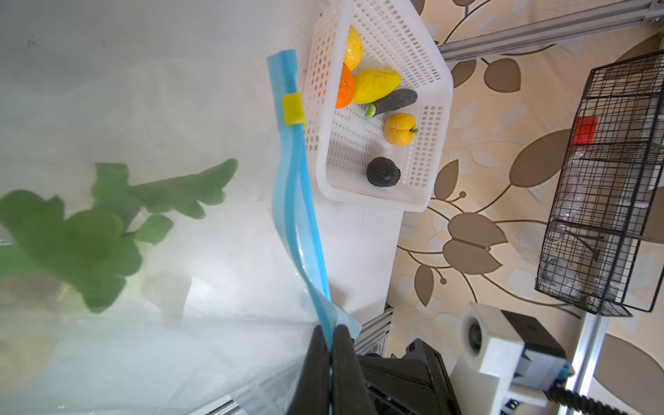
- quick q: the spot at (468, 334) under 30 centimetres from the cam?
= Yes
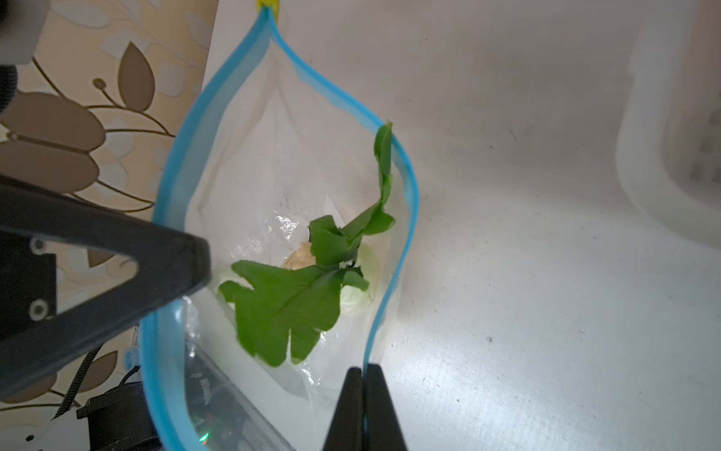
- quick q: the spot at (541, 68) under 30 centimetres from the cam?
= Yes
